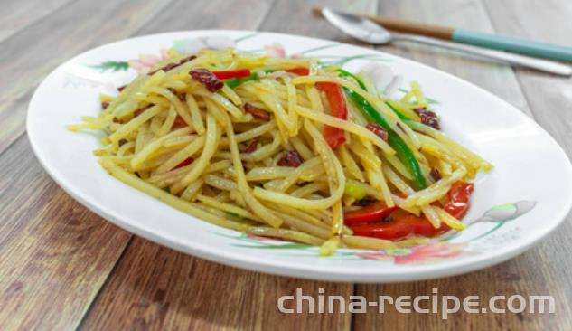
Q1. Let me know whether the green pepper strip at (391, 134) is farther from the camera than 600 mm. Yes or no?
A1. No

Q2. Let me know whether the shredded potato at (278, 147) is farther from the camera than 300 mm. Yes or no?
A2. Yes

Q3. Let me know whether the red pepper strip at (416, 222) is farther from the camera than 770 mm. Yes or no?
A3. No

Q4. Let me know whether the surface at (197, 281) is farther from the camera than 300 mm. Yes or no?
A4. Yes

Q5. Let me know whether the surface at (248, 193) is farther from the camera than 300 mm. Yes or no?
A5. Yes

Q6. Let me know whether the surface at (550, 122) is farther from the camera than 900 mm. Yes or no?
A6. No

